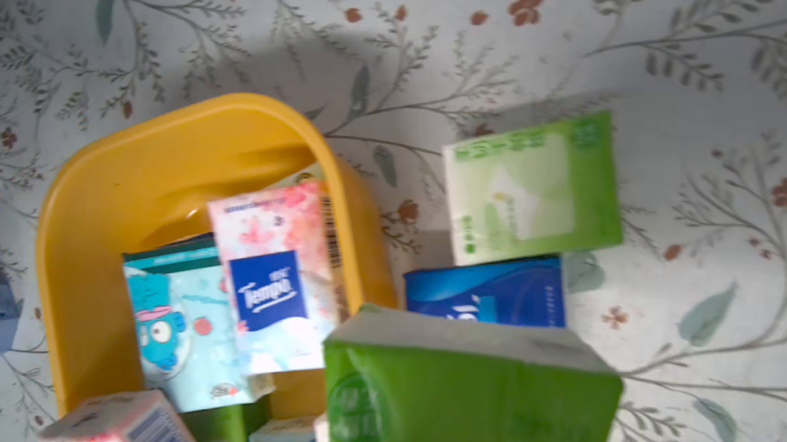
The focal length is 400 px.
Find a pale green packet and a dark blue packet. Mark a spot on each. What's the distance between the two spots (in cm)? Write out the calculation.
Pale green packet: at (534, 187), depth ≈ 17.3 cm
Dark blue packet: at (483, 292), depth ≈ 18.1 cm
Offset across the image ≈ 4.8 cm
Depth offset = 18.1 − 17.3 = 0.8 cm
Total distance = √(offset across the image² + depth offset²) = √(4.8² + 0.8²) = 4.9 cm
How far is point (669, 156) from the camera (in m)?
0.187
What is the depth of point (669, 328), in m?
0.190
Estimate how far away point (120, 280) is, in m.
0.217
